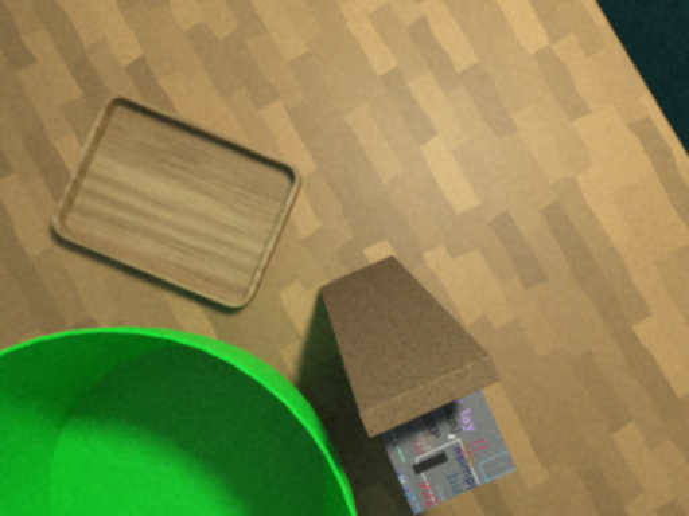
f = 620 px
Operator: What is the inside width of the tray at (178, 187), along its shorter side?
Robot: Around 101 millimetres
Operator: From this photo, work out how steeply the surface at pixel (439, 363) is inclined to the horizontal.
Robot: Around 74°
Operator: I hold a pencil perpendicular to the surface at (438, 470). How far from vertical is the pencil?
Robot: Around 0°
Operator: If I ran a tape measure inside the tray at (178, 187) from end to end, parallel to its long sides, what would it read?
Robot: Around 139 millimetres
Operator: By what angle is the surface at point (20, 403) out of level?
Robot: Around 81°
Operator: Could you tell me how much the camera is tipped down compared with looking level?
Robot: Around 87°
